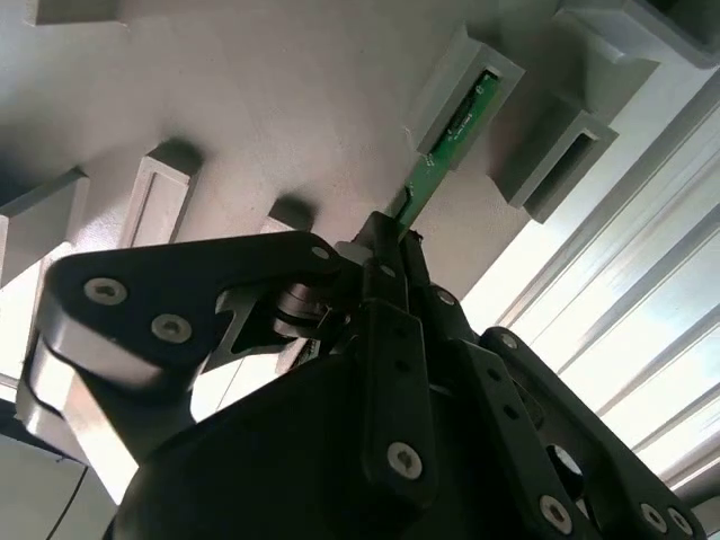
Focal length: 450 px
**Question:** Next, the distance between the holder tray near <281, 100> and the surface at <154, 139>. Measure in cm. Round it.
**Answer:** 5cm

**Question:** Let me check the distance from the surface at <233, 185> to the surface at <650, 477>. Measure in cm. Round it.
**Answer:** 15cm

**Question:** The surface at <212, 280> is how far from the camera? Measure in cm. Round it.
**Answer:** 9cm

**Question:** Estimate the distance from the camera to the holder tray near <281, 100>. Measure in cm. Round it.
**Answer:** 15cm

**Question:** Say which is nearer to the lens: the surface at <547, 203> or the surface at <429, 329>.
**Answer:** the surface at <429, 329>

